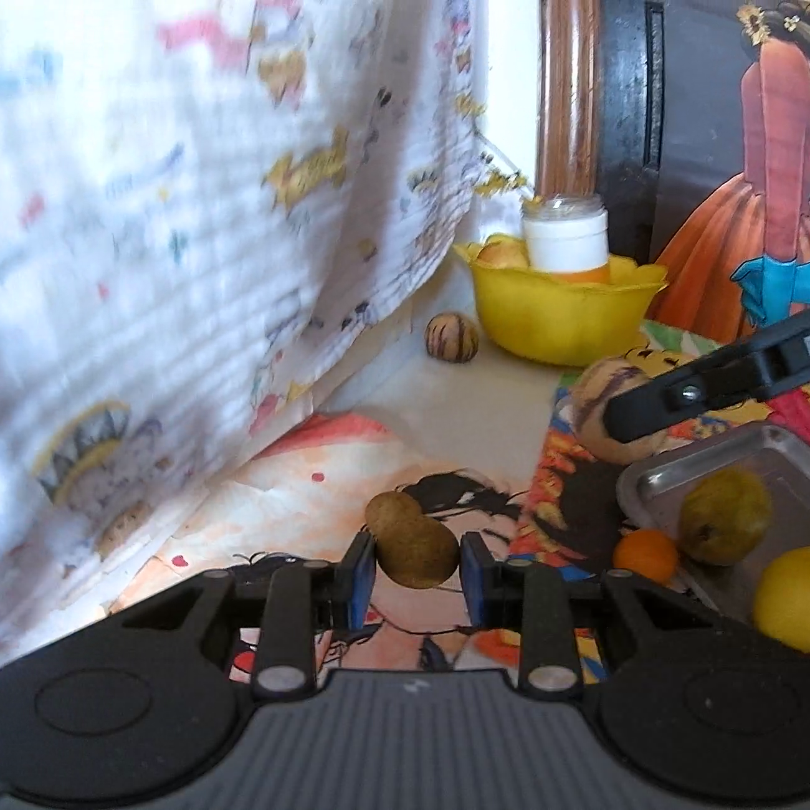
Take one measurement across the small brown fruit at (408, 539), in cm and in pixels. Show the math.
Physical span ≈ 2.4 cm
Edges: (382, 571), (428, 517)
Span in pixels = √((428 - 382)² + (571 - 517)²) = 71 px
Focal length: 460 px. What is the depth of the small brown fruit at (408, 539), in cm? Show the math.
Depth = focal length · physical span / span in pixels = 460 · 2.4 / 71 = 15.5 cm
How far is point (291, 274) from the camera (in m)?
0.17
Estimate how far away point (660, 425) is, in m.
0.15
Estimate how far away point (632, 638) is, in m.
0.07
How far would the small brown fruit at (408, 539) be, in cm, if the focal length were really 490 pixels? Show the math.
Depth = focal length · physical span / span in pixels = 490 · 2.4 / 71 = 16.6 cm
